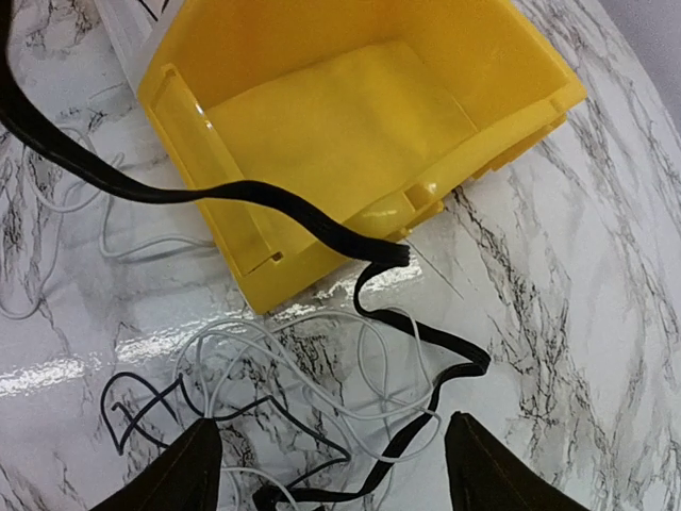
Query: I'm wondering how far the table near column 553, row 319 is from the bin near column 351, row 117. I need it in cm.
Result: 17.0
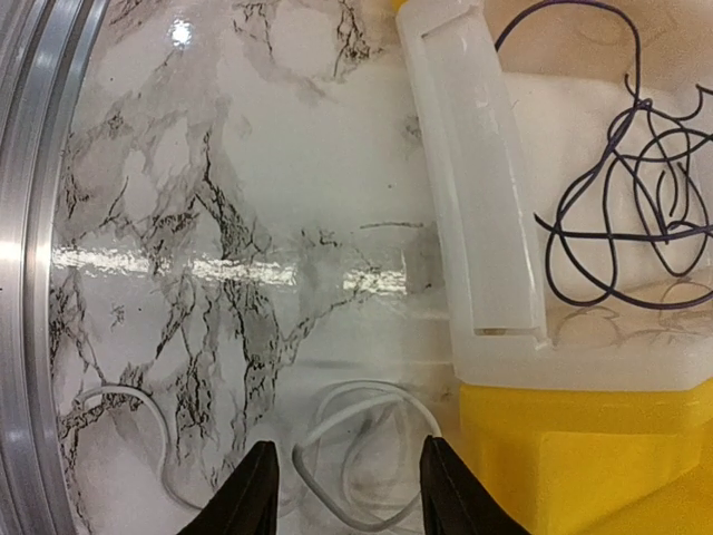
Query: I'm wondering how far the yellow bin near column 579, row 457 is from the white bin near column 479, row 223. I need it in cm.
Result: 12.3
